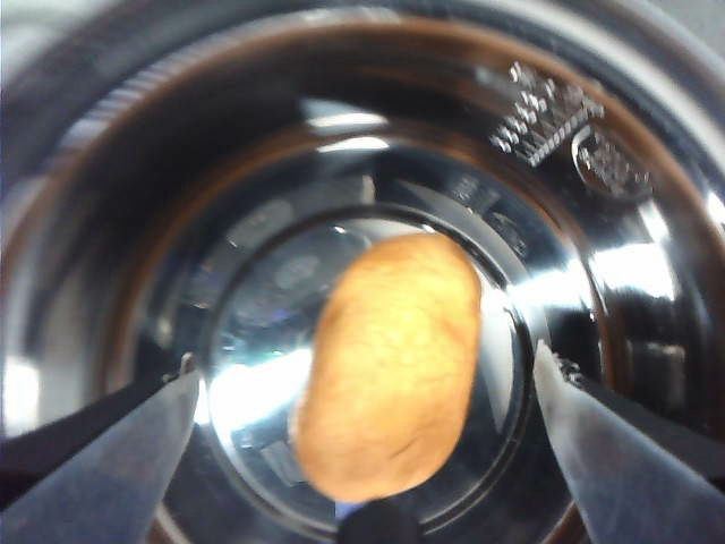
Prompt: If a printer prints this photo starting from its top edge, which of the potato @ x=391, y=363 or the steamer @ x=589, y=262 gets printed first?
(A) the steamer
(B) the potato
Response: A

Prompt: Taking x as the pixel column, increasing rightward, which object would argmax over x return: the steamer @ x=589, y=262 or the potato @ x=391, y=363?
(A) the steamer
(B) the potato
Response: A

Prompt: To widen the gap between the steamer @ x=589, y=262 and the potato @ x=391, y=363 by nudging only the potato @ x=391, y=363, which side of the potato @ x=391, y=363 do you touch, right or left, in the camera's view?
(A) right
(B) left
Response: A

